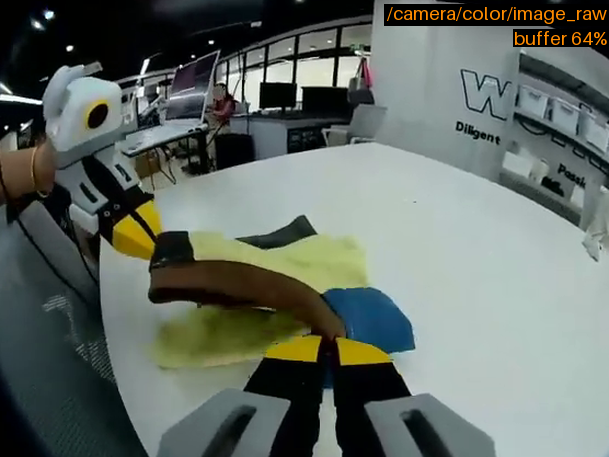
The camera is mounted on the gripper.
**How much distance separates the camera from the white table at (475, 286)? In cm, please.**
Estimated at 24.6 cm.

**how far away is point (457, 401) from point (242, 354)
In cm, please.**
Around 19.8 cm, point to point.

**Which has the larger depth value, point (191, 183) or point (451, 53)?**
Point (451, 53), I'd say.

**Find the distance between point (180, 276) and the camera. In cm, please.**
I'd estimate 13.9 cm.

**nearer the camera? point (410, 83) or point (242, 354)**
It's point (242, 354).

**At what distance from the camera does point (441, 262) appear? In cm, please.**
I'd estimate 29.4 cm.

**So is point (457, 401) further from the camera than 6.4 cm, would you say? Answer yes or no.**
Yes

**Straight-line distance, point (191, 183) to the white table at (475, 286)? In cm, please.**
They're about 64.4 cm apart.

